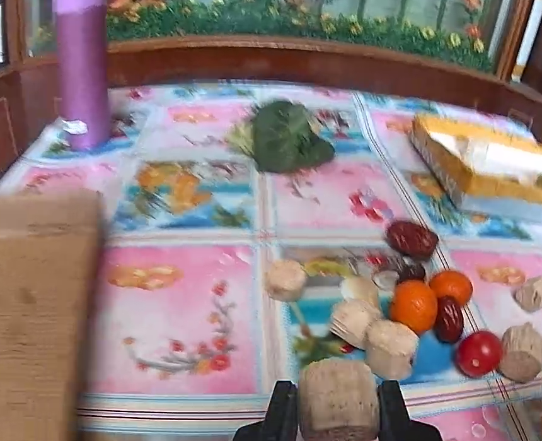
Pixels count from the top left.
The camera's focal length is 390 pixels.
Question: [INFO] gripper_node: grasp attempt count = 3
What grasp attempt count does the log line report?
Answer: 3 attempts

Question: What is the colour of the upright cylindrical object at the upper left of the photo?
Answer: The upright cylindrical object is purple.

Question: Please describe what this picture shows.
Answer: The picture shows a table with a colourful floral covering, on which small round items, a leafy green object and several other objects are placed, with a dark gripper holding a pale chunk in the foreground.

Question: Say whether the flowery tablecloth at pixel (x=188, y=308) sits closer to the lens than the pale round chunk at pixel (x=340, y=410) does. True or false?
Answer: false

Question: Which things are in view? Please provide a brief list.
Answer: Floral table covering, pale chunks, red and orange round items, leafy green object, purple cylinder, brown boxlike object, yellow-edged container, gripper

